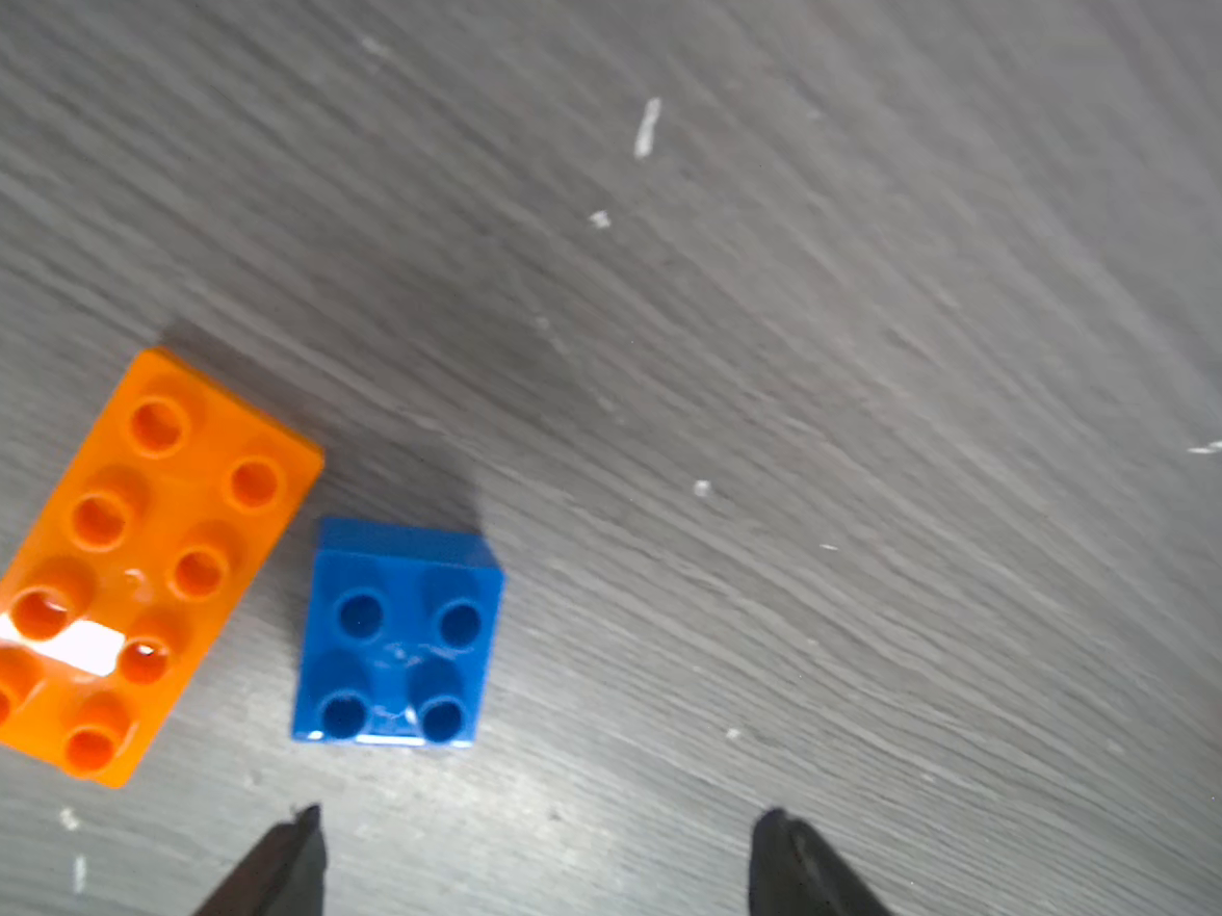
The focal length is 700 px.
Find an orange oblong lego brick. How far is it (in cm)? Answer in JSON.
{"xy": [178, 496], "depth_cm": 11.0}
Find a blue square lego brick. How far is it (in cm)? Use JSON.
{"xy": [407, 586], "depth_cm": 11.4}
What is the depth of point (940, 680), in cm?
17.6
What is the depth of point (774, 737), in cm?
16.5
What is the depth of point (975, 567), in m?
0.17
